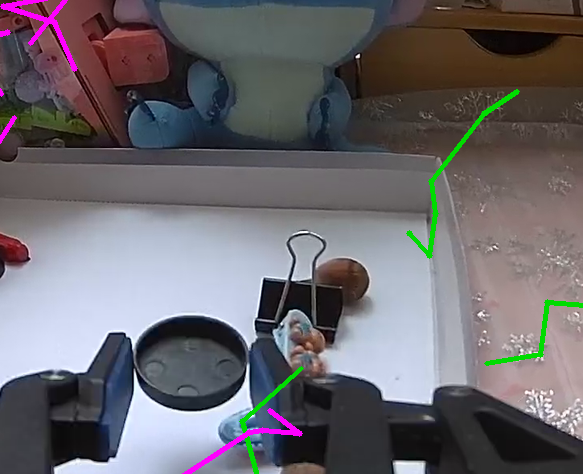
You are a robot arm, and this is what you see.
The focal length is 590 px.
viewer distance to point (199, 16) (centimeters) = 31.4
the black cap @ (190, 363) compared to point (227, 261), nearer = black cap @ (190, 363)
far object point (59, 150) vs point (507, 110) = point (507, 110)
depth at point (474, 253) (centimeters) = 29.2
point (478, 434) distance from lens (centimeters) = 7.9
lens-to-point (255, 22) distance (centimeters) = 30.9
